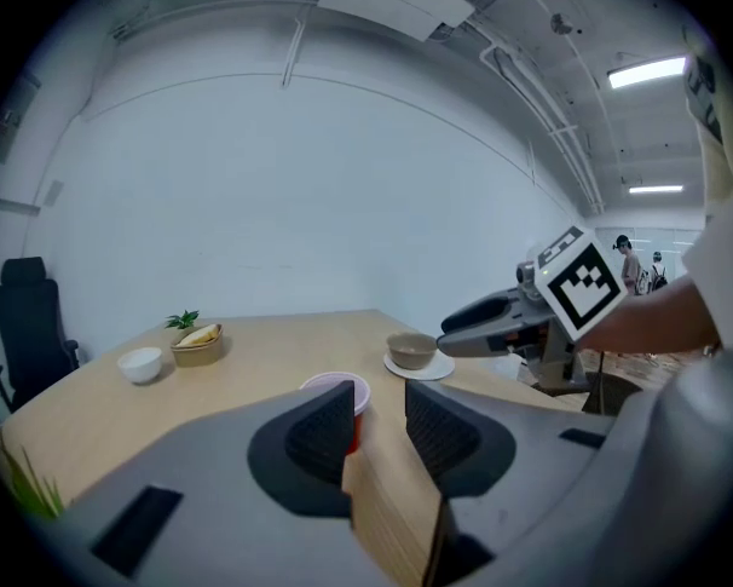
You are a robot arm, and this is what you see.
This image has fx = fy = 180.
Operator: Work out which of the spot at pixel (350, 126) and the spot at pixel (450, 197) is closer to the camera.
Robot: The spot at pixel (350, 126) sits closer.
Operator: What distance is the spot at pixel (293, 360) from the camera at in m?
Robot: Its depth is about 0.398 meters.
Operator: The spot at pixel (511, 349) — depth in m?
Robot: About 0.140 meters from the camera.
Operator: I want to know how far the spot at pixel (417, 183) is from the camera. Use m.
Robot: Roughly 0.979 meters.
Operator: Find the distance between the spot at pixel (350, 126) and the spot at pixel (243, 245). Use m.
Robot: About 0.851 meters apart.
Operator: Of the spot at pixel (419, 327) and the spot at pixel (243, 245), which has the smaller depth?
Robot: Going with the spot at pixel (243, 245).
